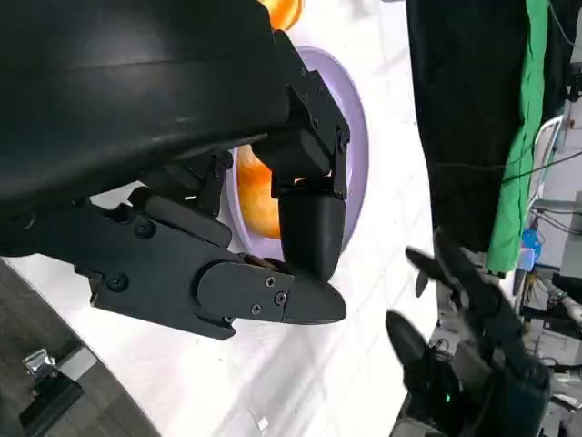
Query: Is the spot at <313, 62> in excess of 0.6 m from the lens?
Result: no
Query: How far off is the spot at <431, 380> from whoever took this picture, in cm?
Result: The camera is 25.5 cm from the spot at <431, 380>.
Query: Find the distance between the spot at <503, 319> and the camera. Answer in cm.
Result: Roughly 22.5 cm from the viewpoint.
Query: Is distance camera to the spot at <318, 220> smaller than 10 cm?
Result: no
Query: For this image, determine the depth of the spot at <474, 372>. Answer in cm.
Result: About 23.5 cm from the camera.
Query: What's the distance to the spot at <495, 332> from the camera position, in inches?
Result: Depth: 8.8 in.
